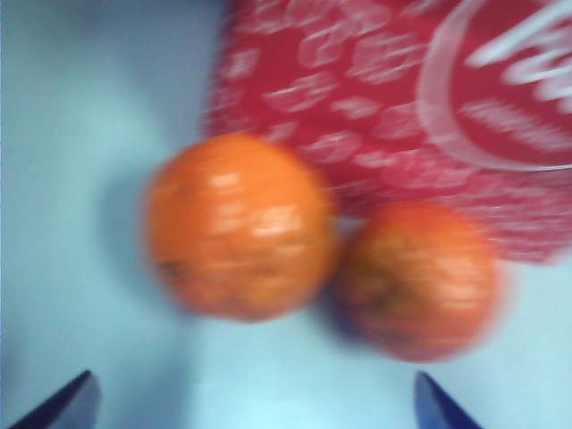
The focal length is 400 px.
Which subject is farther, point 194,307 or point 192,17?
point 192,17

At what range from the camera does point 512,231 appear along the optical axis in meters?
0.261

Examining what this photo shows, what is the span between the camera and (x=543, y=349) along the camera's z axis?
0.262m

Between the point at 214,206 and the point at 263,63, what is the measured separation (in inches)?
2.88

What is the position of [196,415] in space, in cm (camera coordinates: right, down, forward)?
(-4.0, 8.3, 16.9)

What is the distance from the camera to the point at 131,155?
0.201 m

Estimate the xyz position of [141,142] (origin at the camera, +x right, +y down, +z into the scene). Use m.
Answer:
(-0.077, -0.037, 0.205)

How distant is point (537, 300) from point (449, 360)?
9.3 centimetres

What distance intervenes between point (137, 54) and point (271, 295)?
0.522ft

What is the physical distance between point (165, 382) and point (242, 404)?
3.5cm

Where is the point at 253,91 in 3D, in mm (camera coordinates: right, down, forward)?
(-18, -57, 186)

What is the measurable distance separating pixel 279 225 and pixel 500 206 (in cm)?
16.2

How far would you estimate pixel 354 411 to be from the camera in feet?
0.645

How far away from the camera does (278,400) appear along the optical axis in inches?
7.25

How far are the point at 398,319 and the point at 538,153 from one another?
11.8 centimetres

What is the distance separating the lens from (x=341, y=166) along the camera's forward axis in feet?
0.695

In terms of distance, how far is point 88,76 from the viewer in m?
0.208

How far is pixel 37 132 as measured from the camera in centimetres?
18.7

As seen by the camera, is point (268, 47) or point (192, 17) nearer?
point (268, 47)

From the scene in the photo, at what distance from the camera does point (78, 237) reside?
0.177 meters

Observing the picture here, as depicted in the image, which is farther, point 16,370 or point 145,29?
point 145,29
